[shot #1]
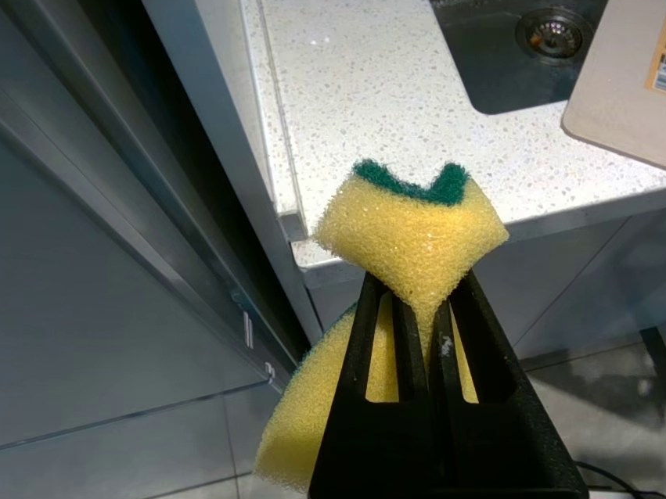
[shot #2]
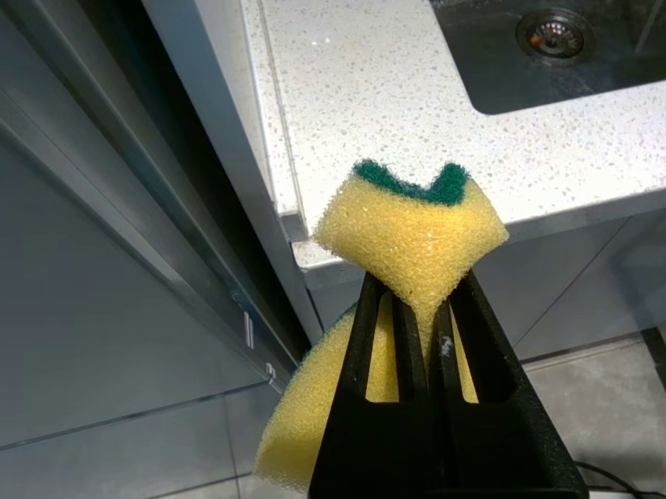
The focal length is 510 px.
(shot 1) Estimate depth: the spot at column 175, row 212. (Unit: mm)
around 268 millimeters
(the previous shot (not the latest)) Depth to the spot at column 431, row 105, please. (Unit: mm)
around 413 millimeters
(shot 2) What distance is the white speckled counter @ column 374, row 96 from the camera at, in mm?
around 422 millimeters
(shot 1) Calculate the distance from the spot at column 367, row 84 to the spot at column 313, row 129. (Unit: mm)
around 62 millimeters
